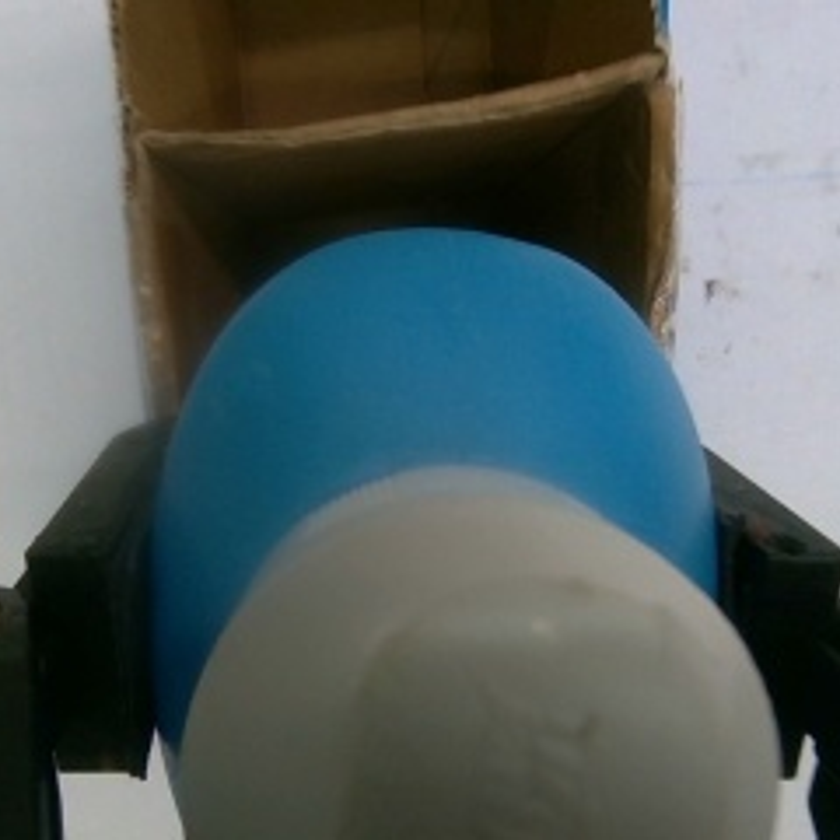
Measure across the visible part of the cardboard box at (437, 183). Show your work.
True span ~ 9.9 cm
Endpoints: (127, 207), (668, 166)
Span in pixels = sqrt((668 - 127)**2 + (207 - 166)**2) = 543 px
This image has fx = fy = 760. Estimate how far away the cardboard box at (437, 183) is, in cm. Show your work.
Depth = focal length * true span / span in pixels = 760 * 9.9 / 543 = 13.9 cm
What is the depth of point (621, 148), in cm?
15.1
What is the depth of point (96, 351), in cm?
31.7
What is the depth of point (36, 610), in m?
0.07
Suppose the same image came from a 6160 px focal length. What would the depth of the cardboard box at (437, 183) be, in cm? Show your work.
Depth = focal length * true span / span in pixels = 6160 * 9.9 / 543 = 112.3 cm
